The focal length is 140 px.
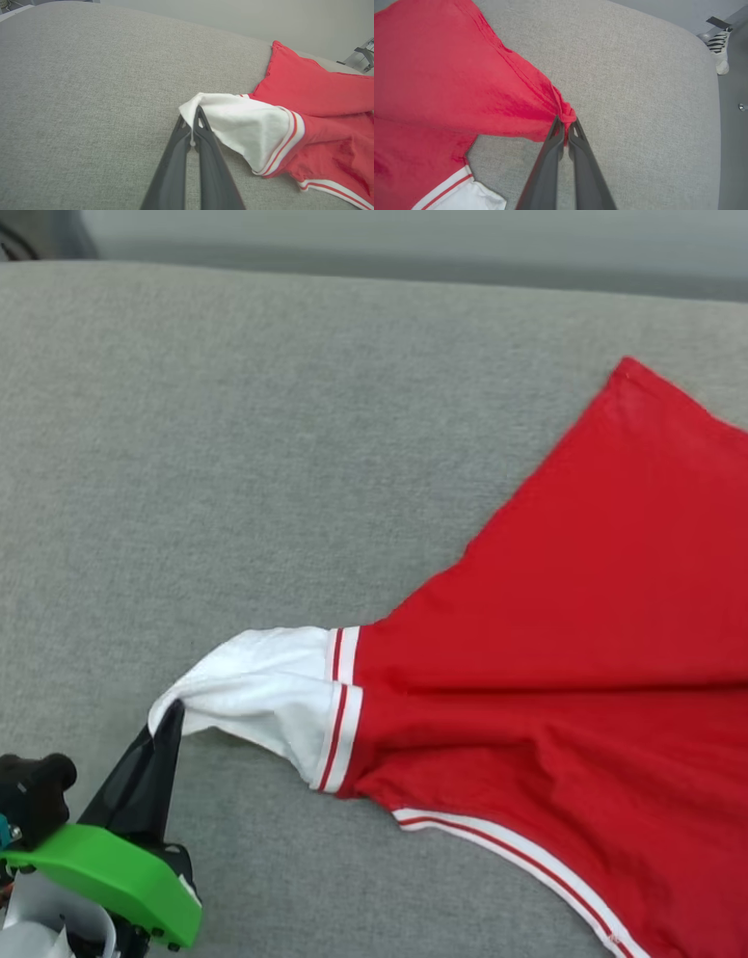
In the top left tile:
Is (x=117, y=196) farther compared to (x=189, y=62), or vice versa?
(x=189, y=62)

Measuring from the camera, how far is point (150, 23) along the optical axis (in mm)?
299

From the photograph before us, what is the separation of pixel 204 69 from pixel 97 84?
15.4 cm

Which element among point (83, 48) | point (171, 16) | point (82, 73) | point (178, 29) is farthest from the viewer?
point (171, 16)

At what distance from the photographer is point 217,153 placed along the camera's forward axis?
67 millimetres

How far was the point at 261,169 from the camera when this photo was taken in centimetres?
14.3

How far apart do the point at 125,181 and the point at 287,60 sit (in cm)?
37.7

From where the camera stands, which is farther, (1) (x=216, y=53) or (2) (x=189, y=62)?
(1) (x=216, y=53)

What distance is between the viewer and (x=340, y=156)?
0.179m

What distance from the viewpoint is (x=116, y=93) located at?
171mm

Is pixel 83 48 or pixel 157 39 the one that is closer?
pixel 83 48

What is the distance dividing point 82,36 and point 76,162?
0.200 m

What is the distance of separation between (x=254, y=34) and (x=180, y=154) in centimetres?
69.5

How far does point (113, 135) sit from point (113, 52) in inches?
5.28

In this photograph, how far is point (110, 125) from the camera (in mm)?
148

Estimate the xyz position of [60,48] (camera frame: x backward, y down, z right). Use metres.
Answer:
(-0.199, -0.074, -0.185)

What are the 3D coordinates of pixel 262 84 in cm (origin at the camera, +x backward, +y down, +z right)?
(-23.8, -2.4, 12.5)

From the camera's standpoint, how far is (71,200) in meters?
0.108

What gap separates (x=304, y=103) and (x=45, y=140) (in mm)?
342

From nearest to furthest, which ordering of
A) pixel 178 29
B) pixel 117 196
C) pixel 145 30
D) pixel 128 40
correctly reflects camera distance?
1. pixel 117 196
2. pixel 128 40
3. pixel 145 30
4. pixel 178 29

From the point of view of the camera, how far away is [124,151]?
0.449 feet

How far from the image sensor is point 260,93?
0.223 meters

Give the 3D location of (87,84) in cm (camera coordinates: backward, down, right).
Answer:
(-17.0, -1.8, -12.1)
